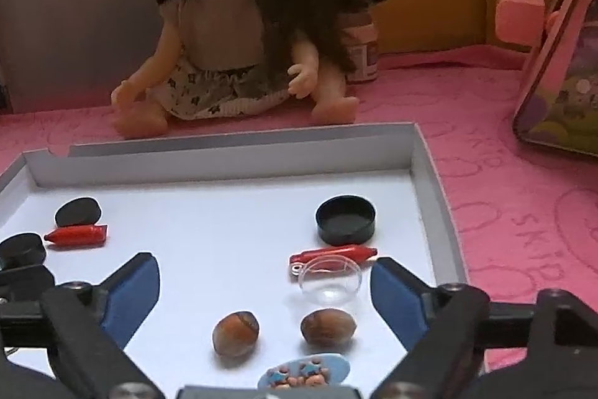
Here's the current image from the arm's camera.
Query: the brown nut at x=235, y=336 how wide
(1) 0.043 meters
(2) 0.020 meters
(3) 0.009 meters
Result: 2
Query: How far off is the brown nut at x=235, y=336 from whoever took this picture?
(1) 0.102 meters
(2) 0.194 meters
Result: 2
